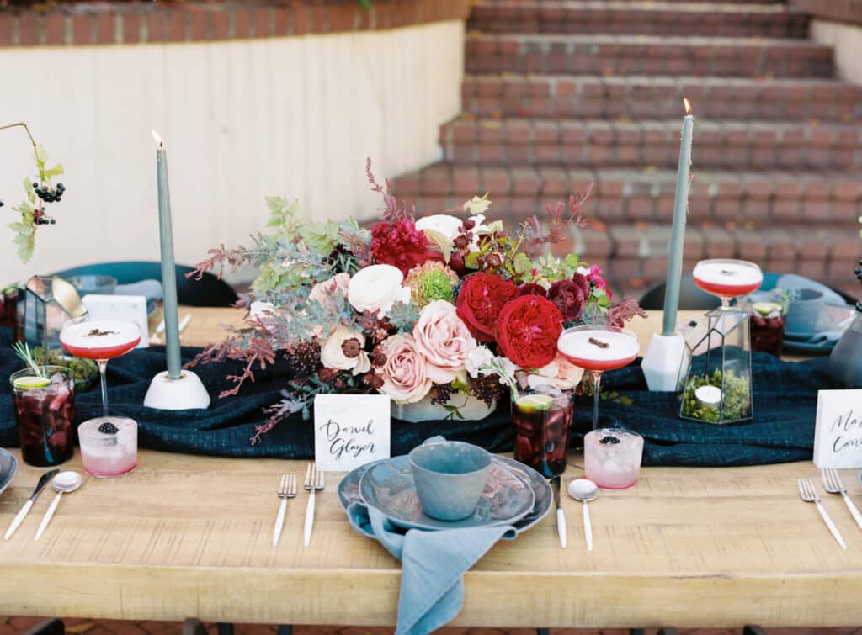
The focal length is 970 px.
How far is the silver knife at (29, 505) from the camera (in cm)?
132.3
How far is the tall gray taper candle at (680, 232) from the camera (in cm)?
160.7
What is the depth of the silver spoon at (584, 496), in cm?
136.5
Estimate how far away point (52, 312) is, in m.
1.81
